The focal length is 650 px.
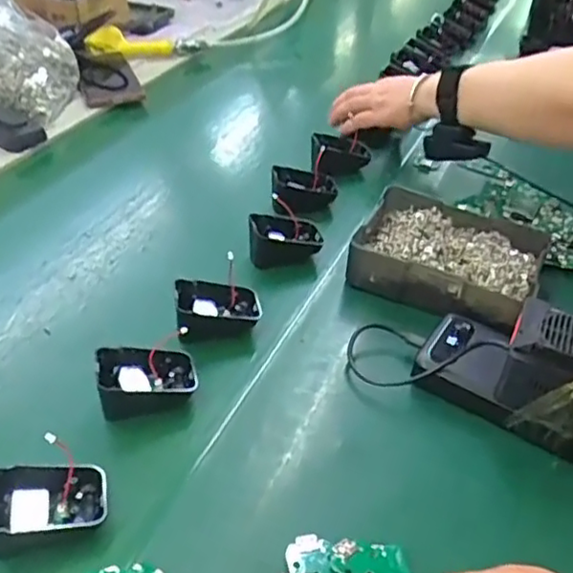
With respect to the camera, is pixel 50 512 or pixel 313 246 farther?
pixel 313 246

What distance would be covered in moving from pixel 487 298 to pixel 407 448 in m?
0.151

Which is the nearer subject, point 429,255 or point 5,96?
point 429,255

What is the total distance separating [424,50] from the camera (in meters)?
1.021

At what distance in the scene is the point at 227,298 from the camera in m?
0.543

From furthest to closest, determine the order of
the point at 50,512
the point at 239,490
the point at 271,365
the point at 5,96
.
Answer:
the point at 5,96, the point at 271,365, the point at 239,490, the point at 50,512

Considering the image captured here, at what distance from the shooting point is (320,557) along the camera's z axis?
37.5 centimetres

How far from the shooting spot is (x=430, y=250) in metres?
0.584

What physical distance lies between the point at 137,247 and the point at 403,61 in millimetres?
568

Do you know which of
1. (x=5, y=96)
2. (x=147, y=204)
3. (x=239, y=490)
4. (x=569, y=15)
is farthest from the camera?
(x=569, y=15)

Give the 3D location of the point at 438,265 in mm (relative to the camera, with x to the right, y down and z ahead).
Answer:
(138, -19, 582)

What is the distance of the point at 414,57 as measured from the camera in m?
1.002

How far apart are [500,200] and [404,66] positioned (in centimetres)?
38.2

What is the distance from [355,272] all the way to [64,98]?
1.706ft

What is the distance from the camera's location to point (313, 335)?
1.726 feet

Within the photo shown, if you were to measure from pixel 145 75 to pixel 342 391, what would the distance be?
0.807 m

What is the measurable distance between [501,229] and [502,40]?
94.2 cm

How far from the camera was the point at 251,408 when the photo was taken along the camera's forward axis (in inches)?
18.02

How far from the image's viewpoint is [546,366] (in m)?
0.418

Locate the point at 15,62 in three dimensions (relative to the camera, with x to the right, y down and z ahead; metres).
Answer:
(-0.352, -0.292, 0.857)

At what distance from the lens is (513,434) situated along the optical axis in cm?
45.6

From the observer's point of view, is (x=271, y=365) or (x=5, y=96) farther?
(x=5, y=96)

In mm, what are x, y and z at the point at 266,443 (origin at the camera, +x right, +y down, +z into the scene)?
(-13, 108, 446)
